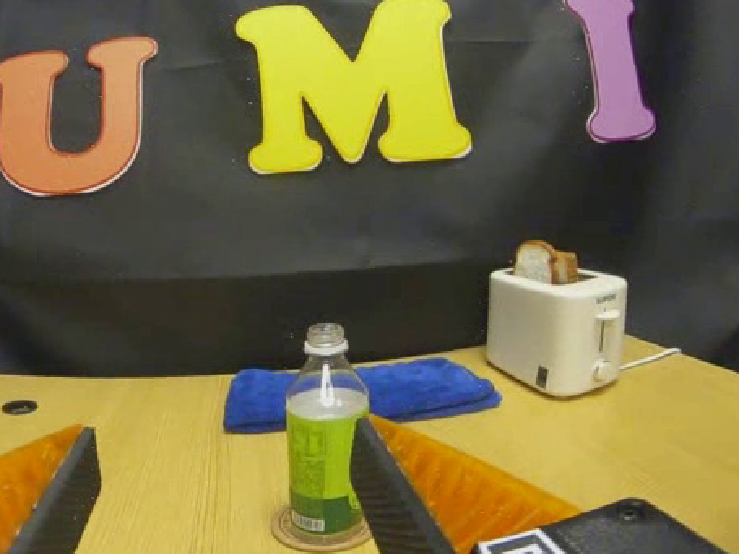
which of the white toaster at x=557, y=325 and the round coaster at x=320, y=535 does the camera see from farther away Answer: The white toaster.
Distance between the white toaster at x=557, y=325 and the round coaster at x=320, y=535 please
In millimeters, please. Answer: 382 millimeters.
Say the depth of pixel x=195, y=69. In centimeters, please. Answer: 67.3 centimeters.
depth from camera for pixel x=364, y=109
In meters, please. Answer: 0.706 meters.
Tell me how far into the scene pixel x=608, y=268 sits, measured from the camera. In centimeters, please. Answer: 80.1 centimeters.
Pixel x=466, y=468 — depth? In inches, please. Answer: 5.1 inches.
